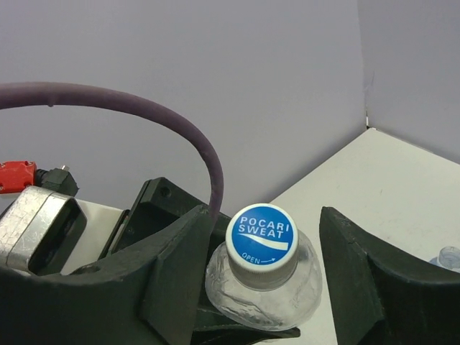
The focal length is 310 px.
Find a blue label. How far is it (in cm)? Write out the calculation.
Position in the image: (262, 230)
Endpoints: (235, 249), (289, 222)
Apparent size = √((289 − 235)² + (249 − 222)²) = 60 px
True size ≈ 2.3 cm
Depth = focal length × true size / apparent size = 310 × 2.3 / 60 = 11.9 cm
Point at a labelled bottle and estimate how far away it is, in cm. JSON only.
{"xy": [262, 277], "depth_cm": 11.7}
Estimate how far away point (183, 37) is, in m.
0.529
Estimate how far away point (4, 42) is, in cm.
40.1
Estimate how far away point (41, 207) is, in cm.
16.0
